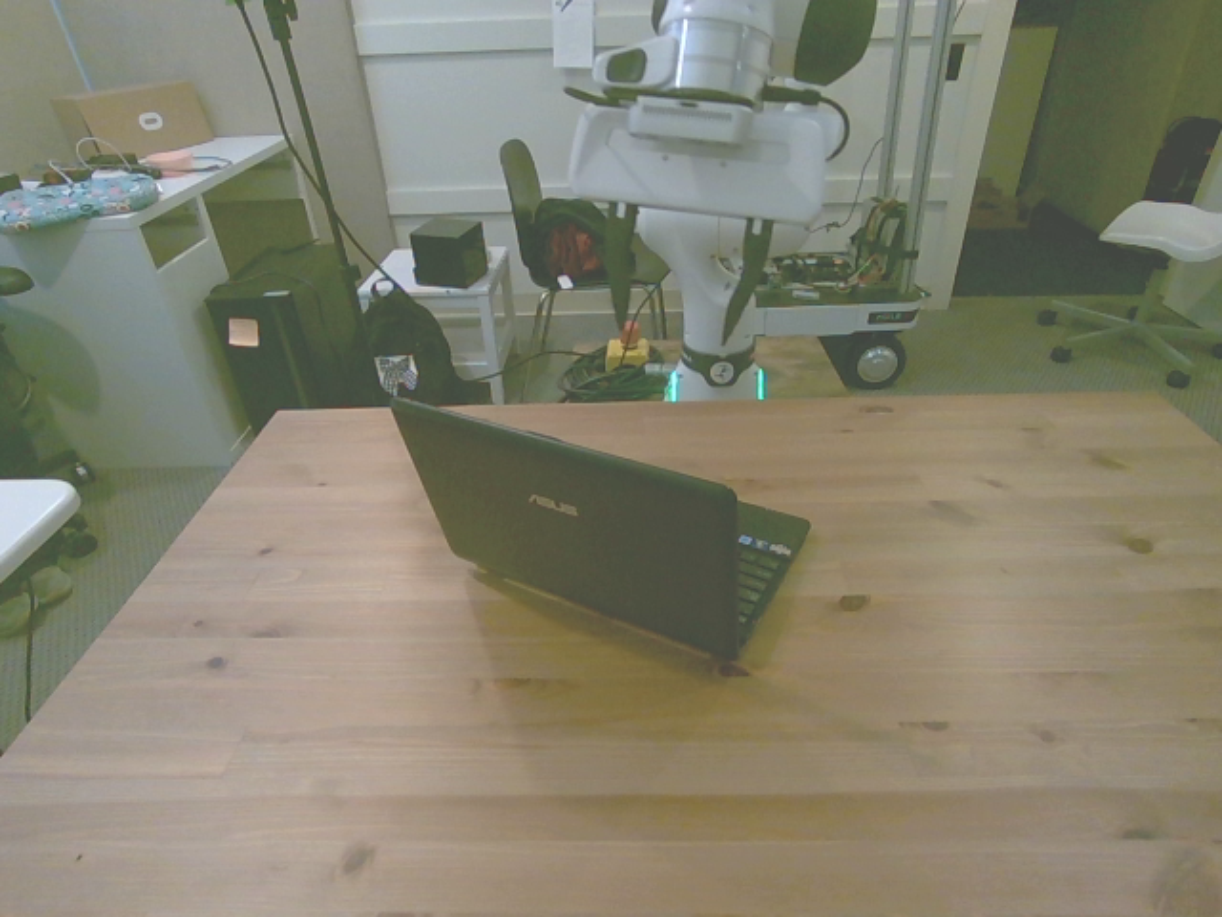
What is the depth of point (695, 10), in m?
0.506
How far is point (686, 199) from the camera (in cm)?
55.8
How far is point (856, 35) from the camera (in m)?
0.584
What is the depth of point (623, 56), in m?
0.535
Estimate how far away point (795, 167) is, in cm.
53.4
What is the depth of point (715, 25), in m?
0.504
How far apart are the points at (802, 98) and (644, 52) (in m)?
0.118
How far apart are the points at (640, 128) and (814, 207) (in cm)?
14.3
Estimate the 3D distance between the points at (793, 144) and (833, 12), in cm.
13.0
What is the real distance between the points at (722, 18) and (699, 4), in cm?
1.9
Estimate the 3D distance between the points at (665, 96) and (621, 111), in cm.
3.4
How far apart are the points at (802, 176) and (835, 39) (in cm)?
14.0
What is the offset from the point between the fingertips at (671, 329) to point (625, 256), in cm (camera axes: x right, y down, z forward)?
-3.7, -5.5, -1.4
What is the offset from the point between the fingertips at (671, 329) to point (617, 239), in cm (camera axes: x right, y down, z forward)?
-4.3, -6.8, -1.5
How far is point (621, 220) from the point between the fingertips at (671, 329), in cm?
9.3
